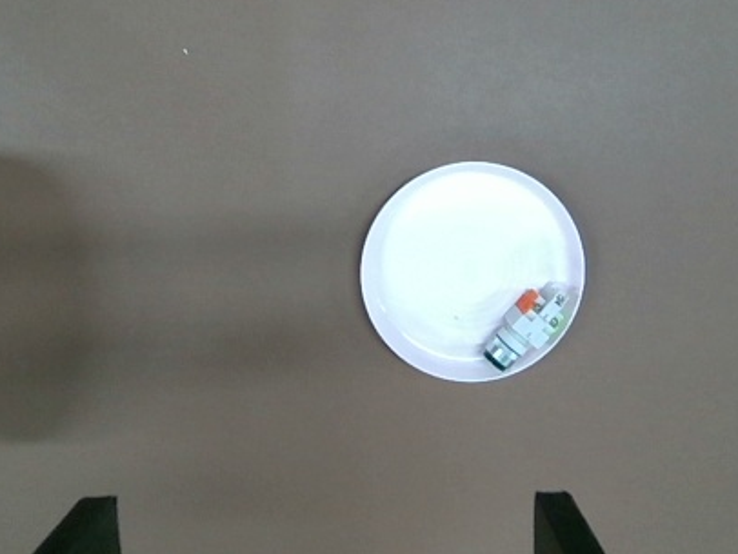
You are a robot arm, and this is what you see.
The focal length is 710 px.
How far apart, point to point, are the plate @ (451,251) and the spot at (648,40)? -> 23.3 cm
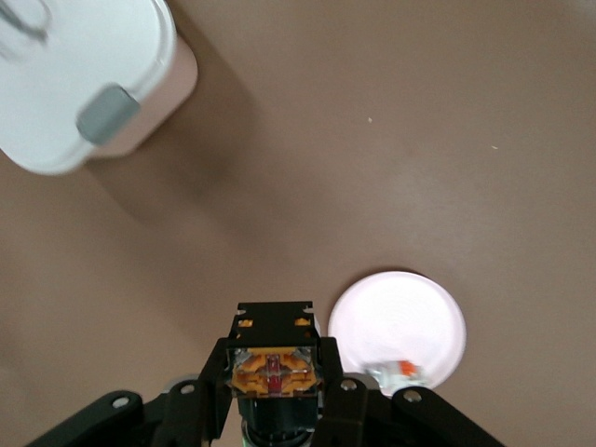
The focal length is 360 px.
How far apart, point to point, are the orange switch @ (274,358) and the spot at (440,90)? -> 45.1 cm
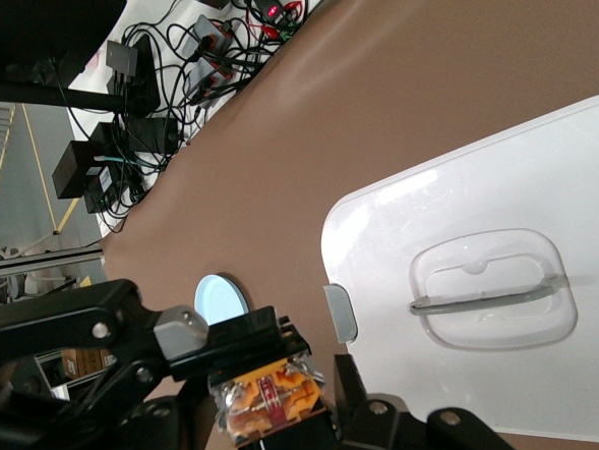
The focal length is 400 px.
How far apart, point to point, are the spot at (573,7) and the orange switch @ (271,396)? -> 46.7 cm
